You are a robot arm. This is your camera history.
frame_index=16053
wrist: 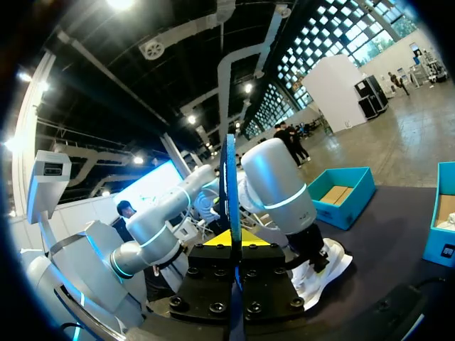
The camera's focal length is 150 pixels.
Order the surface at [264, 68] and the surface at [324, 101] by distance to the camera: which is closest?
The surface at [324, 101].
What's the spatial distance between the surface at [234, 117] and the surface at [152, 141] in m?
4.17 m.
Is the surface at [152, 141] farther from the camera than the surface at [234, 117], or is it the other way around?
The surface at [234, 117].
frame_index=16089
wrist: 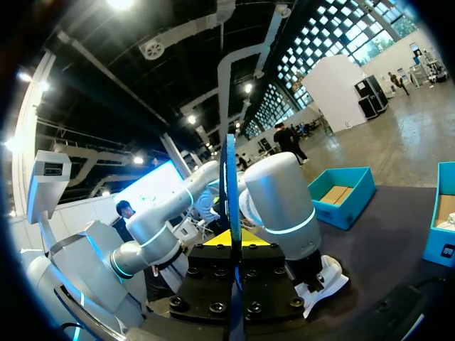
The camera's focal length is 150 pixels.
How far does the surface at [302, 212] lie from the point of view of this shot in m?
0.21 m.
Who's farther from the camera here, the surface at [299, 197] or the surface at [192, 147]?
The surface at [192, 147].
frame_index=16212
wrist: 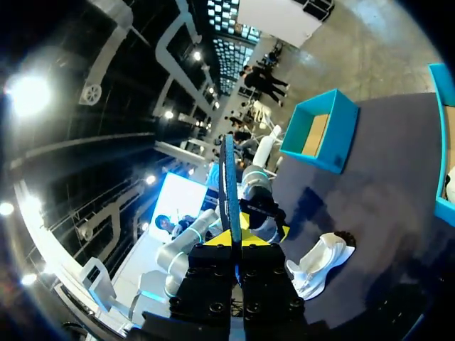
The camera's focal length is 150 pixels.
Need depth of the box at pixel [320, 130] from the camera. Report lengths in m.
0.67 m.
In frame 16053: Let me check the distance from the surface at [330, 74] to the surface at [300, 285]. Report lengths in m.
5.99 m.
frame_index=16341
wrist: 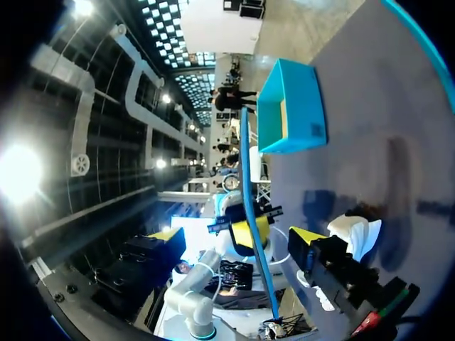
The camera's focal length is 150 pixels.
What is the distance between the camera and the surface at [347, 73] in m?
0.25 m.
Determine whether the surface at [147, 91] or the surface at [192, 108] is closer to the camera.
The surface at [147, 91].
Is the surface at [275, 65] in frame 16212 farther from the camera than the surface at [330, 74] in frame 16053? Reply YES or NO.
YES.
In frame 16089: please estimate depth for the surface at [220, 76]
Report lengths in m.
4.82 m.
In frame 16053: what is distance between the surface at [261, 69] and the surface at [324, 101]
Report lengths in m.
3.01 m.
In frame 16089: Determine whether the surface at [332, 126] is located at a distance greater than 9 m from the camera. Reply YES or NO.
NO.
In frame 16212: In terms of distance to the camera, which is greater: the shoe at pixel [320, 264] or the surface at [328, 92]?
The surface at [328, 92].
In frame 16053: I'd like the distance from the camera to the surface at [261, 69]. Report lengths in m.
5.31 m.
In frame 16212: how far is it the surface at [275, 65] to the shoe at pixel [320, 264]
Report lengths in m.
7.56 m.
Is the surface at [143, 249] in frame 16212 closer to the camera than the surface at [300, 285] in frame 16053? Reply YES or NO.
NO.
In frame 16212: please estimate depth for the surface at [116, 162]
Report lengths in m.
3.73 m.
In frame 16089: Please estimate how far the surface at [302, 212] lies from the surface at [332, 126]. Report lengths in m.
6.48 m.
